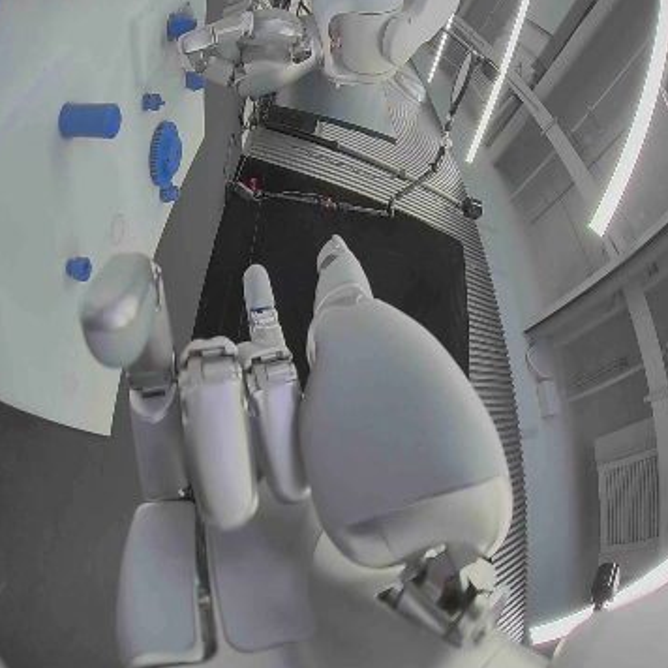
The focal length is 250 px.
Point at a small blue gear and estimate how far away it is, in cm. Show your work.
Location: (166, 147)
Edges: (165, 122), (165, 186)
Span in pixels = 186 - 122 = 64 px
True span ≈ 5.9 cm
Distance from the camera = focal length * true span / span in pixels = 250 * 5.9 / 64 = 23.0 cm
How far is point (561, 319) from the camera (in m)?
1.52
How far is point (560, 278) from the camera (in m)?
2.01
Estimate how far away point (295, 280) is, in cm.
98.1
